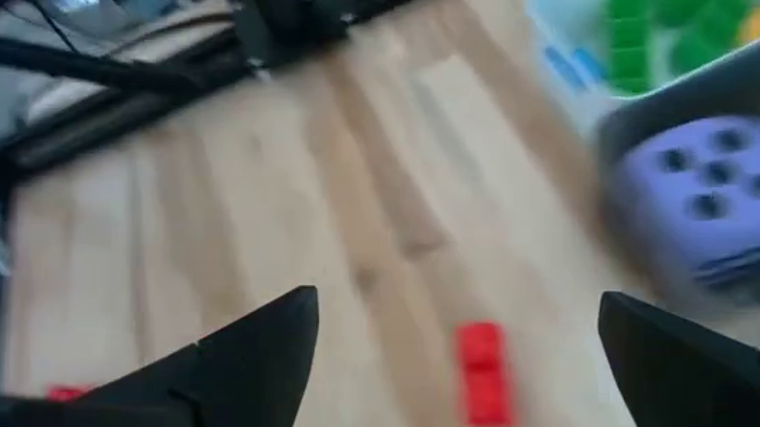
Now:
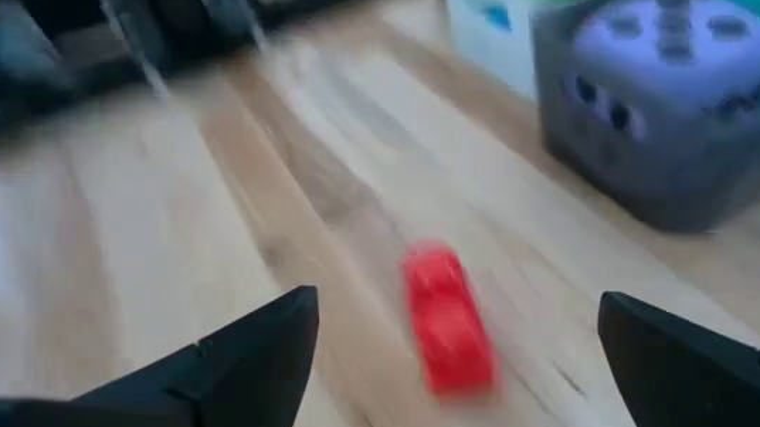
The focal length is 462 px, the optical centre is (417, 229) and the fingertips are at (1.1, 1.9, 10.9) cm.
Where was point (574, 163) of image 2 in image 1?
[619, 237]
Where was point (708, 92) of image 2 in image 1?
[724, 248]
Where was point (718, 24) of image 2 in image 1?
[757, 179]
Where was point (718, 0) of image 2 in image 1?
out of view
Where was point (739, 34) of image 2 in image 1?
out of view
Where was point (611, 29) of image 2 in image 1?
[659, 156]
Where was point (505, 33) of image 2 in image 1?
[575, 89]
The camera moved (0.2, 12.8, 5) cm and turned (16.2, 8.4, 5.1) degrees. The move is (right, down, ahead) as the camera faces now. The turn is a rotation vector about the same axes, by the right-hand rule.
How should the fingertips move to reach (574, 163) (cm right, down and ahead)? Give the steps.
In image 1: (619, 237)
Lens distortion: small
Corrected for the turn = (619, 237) rotated by (-16.2, -8.4, -5.1) degrees = (554, 353)
Parallax in y = 353 - 163 = 190 px
Pixels from centre = 353 - 229 = 124 px
Depth = (focal length · move down - pixels from centre · move ahead) / parallax = (462 · 12.8 - 124 · 5) / 190 = (5913.6 - 620) / 190 = 5293.6 / 190 = 27.9 cm
Right of the camera = (x - centre x) · depth / focal length = (574 - 417) · 27.9 / 462 = 9.5 cm
Down from the camera = (y - centre y) · depth / focal length = (163 - 229) · 27.9 / 462 = -4.0 cm
From the fingertips = (right, down, depth) - fingertips = (9.5, -4.0, 27.9) - (1.1, 1.9, 10.9) = (8.4, -5.9, 17.0) cm
Between the fingers? no
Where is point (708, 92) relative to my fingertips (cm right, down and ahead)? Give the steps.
In image 1: (724, 248)
Lens distortion: small
Corrected for the turn = (724, 248) rotated by (-16.2, -8.4, -5.1) degrees = (651, 353)
Parallax in y = 353 - 92 = 261 px
Pixels from centre = 353 - 229 = 124 px
Depth = (focal length · move down - pixels from centre · move ahead) / parallax = (462 · 12.8 - 124 · 5) / 261 = (5913.6 - 620) / 261 = 5293.6 / 261 = 20.3 cm
Right of the camera = (x - centre x) · depth / focal length = (708 - 417) · 20.3 / 462 = 12.8 cm
Down from the camera = (y - centre y) · depth / focal length = (92 - 229) · 20.3 / 462 = -6.0 cm
From the fingertips = (right, down, depth) - fingertips = (12.8, -6.0, 20.3) - (1.1, 1.9, 10.9) = (11.7, -7.9, 9.4) cm
Between the fingers? no
